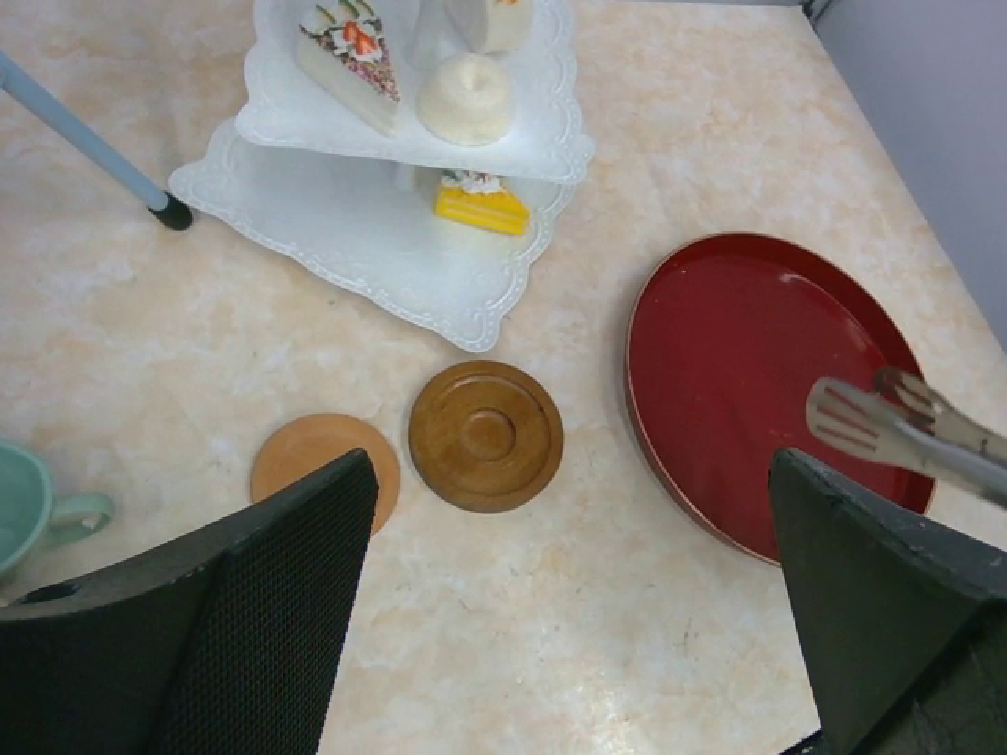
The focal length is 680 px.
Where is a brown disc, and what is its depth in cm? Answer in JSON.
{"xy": [483, 431], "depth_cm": 47.9}
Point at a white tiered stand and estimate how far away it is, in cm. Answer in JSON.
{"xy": [321, 187], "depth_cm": 51.0}
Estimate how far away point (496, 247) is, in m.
0.542
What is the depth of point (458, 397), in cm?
48.0
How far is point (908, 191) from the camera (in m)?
0.772
